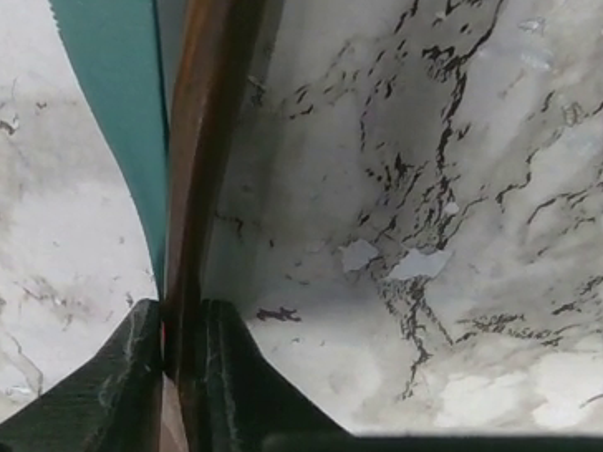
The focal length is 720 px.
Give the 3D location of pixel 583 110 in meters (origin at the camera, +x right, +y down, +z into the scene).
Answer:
(0.038, -0.016, 0.102)

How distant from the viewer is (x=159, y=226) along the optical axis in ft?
0.417

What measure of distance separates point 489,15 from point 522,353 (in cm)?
7.2

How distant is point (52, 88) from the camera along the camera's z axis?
0.117 metres

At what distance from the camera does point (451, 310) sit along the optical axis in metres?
0.137

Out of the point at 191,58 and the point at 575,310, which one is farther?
the point at 575,310

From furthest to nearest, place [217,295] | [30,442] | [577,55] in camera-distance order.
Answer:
[217,295] → [577,55] → [30,442]

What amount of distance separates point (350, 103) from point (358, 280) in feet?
0.131

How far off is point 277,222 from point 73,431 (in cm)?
6.1

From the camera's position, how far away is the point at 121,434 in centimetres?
8.1

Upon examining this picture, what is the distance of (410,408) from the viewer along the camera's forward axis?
0.538ft

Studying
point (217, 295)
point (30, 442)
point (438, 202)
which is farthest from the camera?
point (217, 295)

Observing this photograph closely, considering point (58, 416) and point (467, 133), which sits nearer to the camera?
point (58, 416)

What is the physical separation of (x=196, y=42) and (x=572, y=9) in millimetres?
48

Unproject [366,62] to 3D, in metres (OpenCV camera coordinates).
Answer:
(0.009, -0.023, 0.103)

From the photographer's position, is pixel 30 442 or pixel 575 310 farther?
pixel 575 310

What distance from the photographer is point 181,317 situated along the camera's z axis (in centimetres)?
13.2

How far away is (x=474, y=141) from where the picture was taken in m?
0.109

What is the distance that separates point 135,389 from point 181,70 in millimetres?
46

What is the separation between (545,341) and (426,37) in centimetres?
6.8

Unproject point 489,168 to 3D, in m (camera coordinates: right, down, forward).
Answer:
(0.028, -0.009, 0.112)

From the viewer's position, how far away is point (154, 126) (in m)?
0.113

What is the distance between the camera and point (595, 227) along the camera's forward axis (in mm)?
117
